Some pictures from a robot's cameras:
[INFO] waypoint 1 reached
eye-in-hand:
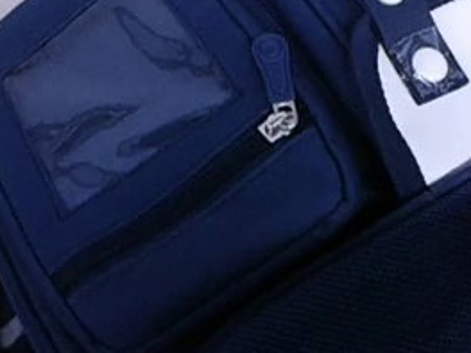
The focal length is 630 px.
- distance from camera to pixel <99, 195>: 22.1 cm.
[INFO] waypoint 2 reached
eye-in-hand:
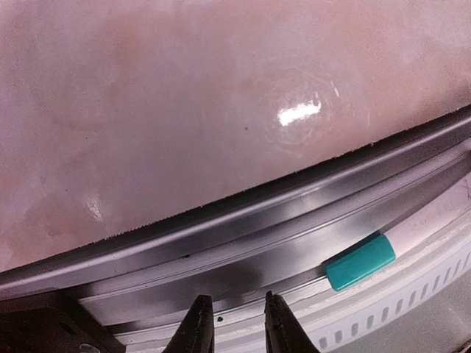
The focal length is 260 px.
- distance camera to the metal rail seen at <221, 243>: 8.9 cm.
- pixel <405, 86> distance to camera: 7.5 cm.
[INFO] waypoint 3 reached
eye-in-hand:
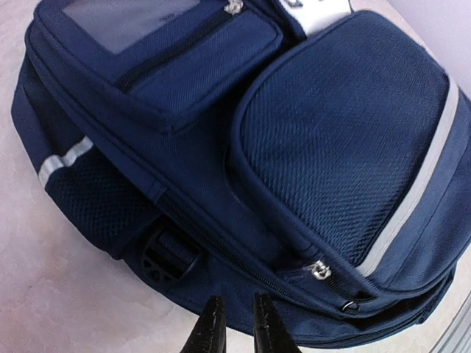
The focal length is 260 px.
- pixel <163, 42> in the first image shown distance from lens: 24.9 cm.
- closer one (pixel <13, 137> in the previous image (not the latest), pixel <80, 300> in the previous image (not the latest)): Pixel <13, 137> in the previous image (not the latest).
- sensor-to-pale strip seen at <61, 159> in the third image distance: 14.5 cm.
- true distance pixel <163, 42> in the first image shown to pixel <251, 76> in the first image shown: 4.3 cm.
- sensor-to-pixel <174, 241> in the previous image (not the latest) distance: 8.7 cm.
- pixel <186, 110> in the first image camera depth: 23.1 cm.
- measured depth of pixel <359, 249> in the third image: 10.9 cm.
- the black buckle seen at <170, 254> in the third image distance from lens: 14.7 cm.
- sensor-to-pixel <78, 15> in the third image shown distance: 13.6 cm.
